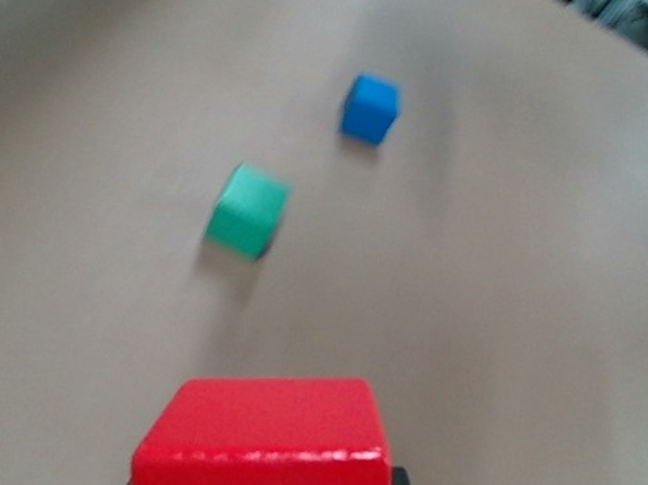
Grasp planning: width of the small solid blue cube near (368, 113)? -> 5.5 cm.
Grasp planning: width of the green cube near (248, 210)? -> 5.0 cm.
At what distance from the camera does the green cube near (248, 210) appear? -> 51.2 cm.
